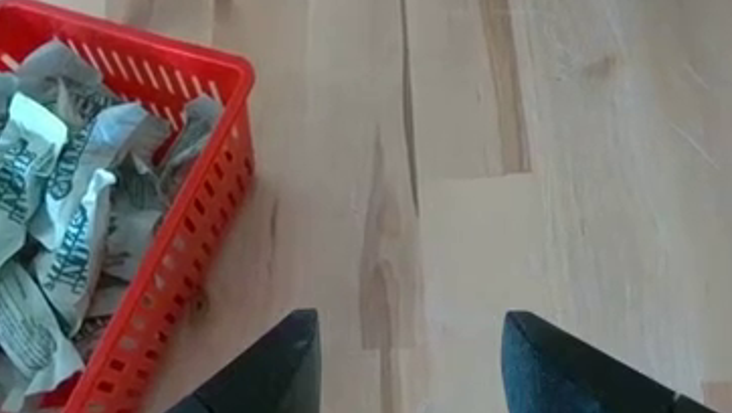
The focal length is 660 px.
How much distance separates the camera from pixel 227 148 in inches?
8.61

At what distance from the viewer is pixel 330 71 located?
27.7cm

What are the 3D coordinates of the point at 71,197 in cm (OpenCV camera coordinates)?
(-9.5, -0.3, 20.8)

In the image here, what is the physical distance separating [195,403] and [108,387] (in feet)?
0.460

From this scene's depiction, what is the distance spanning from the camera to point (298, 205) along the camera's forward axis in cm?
25.4

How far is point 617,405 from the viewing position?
0.071 m

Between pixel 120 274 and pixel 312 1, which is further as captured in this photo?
pixel 312 1

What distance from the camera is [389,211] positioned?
0.248m

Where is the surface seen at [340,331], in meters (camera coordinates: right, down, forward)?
(-0.009, 0.044, 0.232)

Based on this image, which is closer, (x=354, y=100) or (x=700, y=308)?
(x=700, y=308)

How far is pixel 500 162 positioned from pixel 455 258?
0.042 m

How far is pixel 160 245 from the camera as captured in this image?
19.4 centimetres

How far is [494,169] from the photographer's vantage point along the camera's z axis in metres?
0.250

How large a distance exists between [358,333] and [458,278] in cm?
4.0

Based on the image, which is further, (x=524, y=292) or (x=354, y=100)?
(x=354, y=100)

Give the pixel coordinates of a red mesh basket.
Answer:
(215,201)

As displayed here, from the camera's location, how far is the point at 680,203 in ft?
0.770
